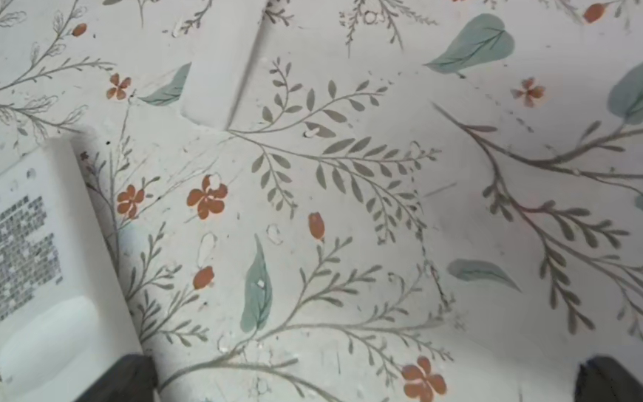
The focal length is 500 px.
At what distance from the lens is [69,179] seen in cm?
21.9

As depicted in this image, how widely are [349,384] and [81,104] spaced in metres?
0.164

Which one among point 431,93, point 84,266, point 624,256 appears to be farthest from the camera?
point 84,266

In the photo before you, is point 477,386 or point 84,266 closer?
point 477,386

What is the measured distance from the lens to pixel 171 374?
210mm

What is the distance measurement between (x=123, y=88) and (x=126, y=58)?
0.045 feet

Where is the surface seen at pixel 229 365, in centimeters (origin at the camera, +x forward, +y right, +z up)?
(20.3, -3.3, -5.5)

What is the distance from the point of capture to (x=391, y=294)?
18.6 centimetres

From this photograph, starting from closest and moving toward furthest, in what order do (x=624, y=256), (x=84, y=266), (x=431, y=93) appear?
(x=624, y=256) → (x=431, y=93) → (x=84, y=266)

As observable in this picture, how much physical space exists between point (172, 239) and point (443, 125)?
0.386 ft

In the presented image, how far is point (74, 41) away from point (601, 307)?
24.8 cm

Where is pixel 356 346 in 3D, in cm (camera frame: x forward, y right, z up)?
(18.8, 1.4, -4.6)

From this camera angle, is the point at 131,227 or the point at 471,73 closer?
the point at 471,73

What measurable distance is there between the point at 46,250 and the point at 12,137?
69 mm

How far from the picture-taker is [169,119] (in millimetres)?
222

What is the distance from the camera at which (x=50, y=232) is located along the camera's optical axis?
212 millimetres

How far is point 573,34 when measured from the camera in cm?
17.1

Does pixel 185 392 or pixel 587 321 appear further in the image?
pixel 185 392

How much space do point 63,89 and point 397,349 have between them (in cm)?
18.6

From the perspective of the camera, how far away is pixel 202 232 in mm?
212

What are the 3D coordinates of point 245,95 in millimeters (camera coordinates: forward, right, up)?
(211, -32, 43)

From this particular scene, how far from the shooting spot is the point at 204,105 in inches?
8.50

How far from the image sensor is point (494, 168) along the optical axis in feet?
0.582
